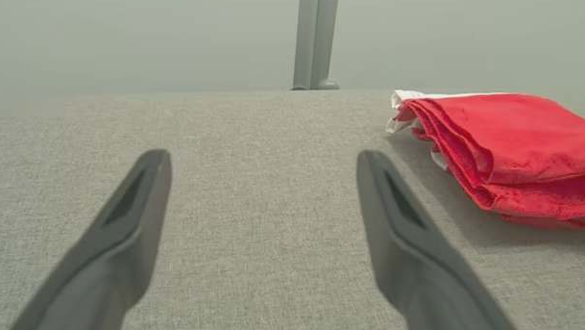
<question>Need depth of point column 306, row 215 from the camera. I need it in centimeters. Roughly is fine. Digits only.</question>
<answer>31</answer>
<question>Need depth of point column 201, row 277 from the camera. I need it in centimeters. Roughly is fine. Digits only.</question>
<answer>26</answer>
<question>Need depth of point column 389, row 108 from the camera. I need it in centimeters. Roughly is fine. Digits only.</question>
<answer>46</answer>
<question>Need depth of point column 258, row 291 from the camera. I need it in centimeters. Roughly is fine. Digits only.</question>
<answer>25</answer>
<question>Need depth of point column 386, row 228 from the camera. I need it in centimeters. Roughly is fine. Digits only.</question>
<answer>9</answer>
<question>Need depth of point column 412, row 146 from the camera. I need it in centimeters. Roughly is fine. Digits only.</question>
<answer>39</answer>
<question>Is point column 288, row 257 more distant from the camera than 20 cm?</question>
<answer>Yes</answer>
